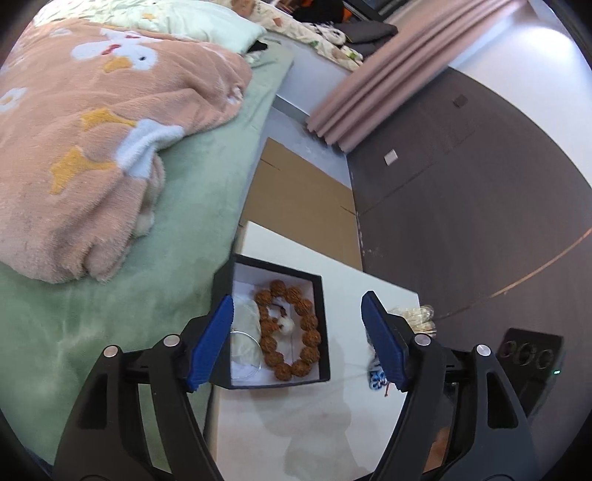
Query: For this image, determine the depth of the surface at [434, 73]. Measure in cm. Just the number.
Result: 102.4
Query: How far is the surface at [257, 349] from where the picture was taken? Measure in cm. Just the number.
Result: 20.8
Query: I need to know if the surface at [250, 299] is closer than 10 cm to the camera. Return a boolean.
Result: False
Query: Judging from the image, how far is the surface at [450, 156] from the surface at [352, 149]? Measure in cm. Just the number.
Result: 94.2
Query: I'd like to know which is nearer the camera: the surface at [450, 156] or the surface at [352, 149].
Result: surface at [450, 156]
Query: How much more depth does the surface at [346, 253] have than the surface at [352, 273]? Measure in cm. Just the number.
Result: 77.4
